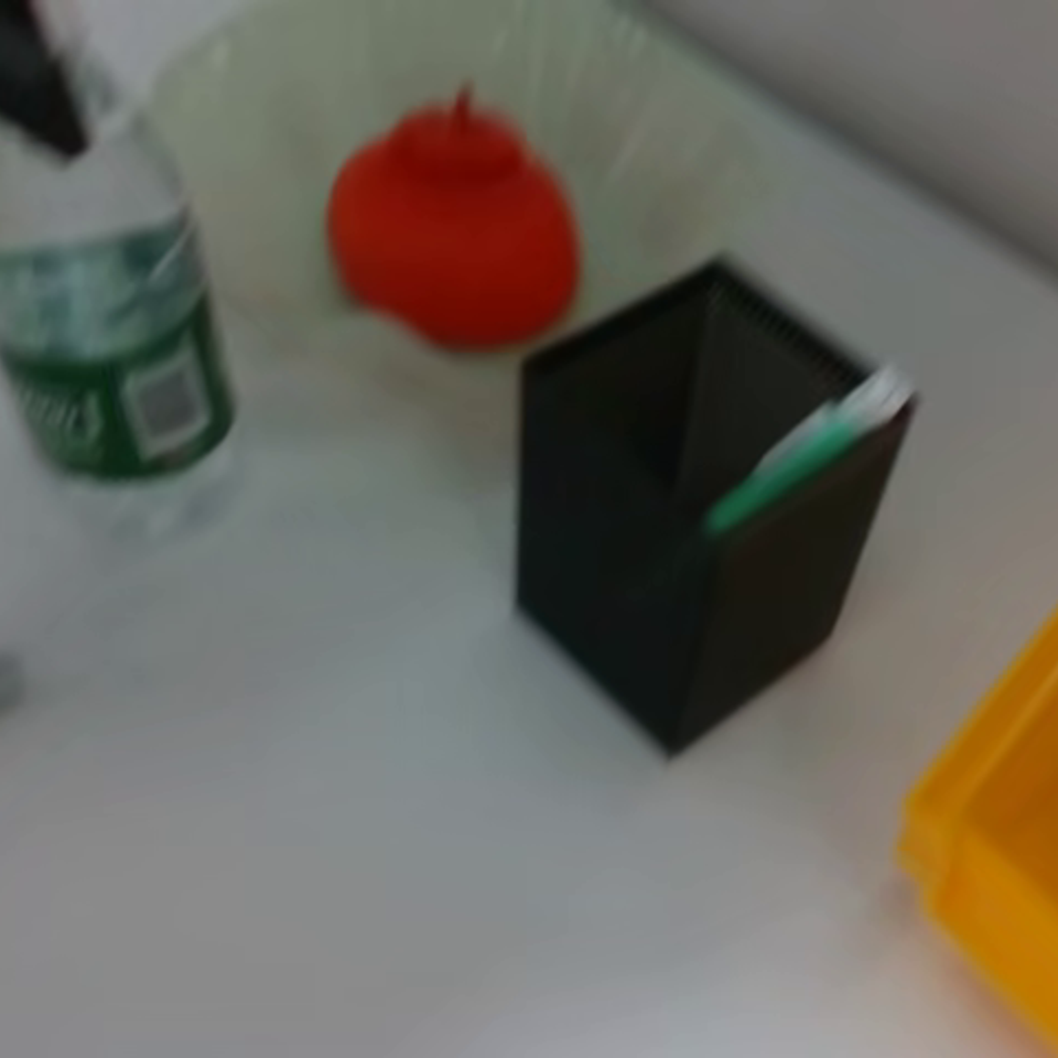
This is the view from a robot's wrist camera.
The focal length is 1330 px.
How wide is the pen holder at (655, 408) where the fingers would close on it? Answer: 0.114 meters.
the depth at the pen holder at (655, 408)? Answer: 0.380 meters.
